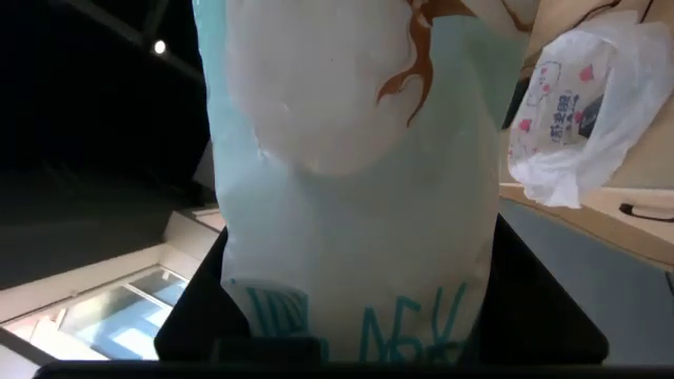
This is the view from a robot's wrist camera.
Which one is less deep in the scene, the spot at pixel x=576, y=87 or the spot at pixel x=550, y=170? the spot at pixel x=550, y=170
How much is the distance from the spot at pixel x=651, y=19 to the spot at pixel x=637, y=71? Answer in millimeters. approx. 97 mm
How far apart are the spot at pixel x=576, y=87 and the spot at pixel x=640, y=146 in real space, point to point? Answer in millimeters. approx. 251 mm
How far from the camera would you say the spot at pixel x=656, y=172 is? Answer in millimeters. approx. 440 mm
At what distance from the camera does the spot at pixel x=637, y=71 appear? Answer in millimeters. approx. 461 mm
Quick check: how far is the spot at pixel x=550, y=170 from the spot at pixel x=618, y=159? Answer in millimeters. approx. 97 mm
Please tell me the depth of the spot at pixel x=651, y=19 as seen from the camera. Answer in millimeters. approx. 488 mm
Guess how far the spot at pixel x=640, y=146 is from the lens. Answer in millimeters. approx. 481 mm
